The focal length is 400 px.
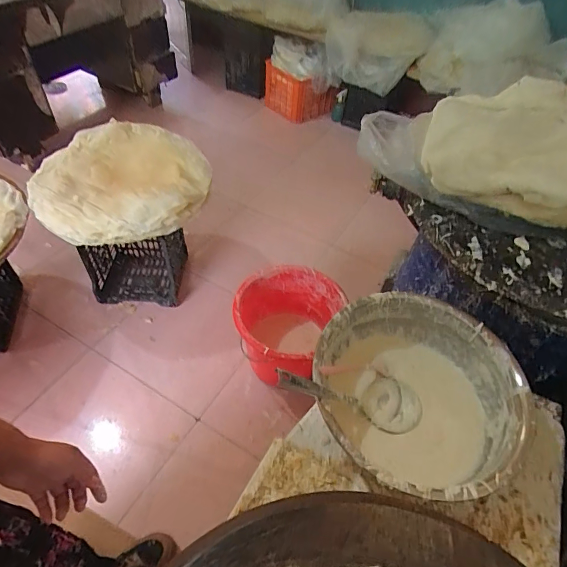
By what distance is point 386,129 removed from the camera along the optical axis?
1.012 metres

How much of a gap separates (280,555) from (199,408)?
1037 millimetres

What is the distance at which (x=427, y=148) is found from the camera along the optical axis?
97.1 centimetres

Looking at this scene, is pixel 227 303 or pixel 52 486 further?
pixel 227 303

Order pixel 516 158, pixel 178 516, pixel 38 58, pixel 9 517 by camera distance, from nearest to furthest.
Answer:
pixel 9 517 → pixel 516 158 → pixel 178 516 → pixel 38 58

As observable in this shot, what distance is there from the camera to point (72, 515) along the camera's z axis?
113.0cm

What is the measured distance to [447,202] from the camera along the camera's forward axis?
859 millimetres

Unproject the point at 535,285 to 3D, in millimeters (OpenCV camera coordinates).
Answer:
(472, 3, 756)

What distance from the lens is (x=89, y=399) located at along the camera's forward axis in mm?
1400

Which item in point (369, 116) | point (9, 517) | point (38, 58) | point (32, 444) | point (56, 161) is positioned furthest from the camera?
point (38, 58)

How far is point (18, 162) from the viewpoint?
77.67 inches

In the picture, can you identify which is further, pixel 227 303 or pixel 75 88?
pixel 75 88

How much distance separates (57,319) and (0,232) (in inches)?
19.04

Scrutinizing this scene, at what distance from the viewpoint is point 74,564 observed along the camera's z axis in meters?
0.687

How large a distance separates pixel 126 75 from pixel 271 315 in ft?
5.846

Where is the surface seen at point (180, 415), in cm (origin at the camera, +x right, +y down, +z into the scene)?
(-35.0, 44.9, 137.4)

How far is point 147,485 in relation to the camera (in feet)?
4.034

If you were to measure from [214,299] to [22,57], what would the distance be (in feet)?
4.285

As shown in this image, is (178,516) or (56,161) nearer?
(178,516)

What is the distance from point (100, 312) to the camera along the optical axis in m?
1.574

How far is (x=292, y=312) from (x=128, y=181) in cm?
71.5

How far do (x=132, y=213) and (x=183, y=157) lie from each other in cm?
31.1

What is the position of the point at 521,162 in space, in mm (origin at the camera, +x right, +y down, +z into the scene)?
(437, -223, 741)
